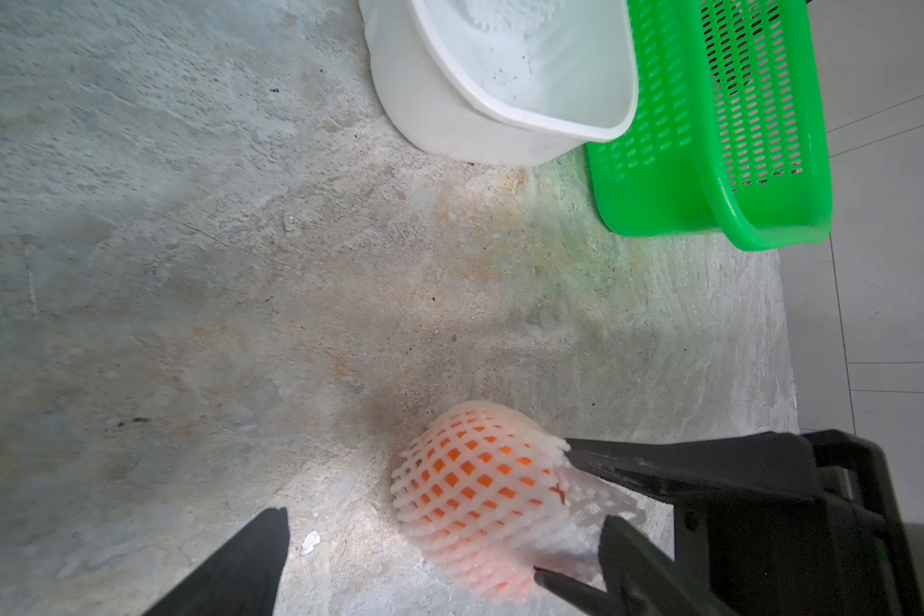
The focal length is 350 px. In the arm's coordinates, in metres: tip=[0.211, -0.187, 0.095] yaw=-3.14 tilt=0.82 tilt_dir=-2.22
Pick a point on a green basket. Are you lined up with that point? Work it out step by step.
Green basket: pixel (716, 160)
Spot straight below the gripper: (349, 460)
Error right in the image ≈ 0.162 m
Error up in the image ≈ 0.144 m
Image right, in the arm's axes = (cos(yaw), sin(yaw)) = (cos(-3.14), sin(-3.14)) = (-1.000, -0.002)
Image up, in the arm's axes = (-sin(yaw), cos(yaw)) = (0.002, -1.000)
Move = error right · image right + error up · image up = 0.162 · (-1.000, -0.002) + 0.144 · (0.002, -1.000) = (-0.162, -0.144) m
Goal = tip + move = (0.211, -0.187) + (-0.162, -0.144) = (0.049, -0.331) m
Distance to move = √((-0.162)² + (-0.144)²) = 0.217 m
Lined up (within 0.02 m)? 0.217 ≥ 0.02, so no
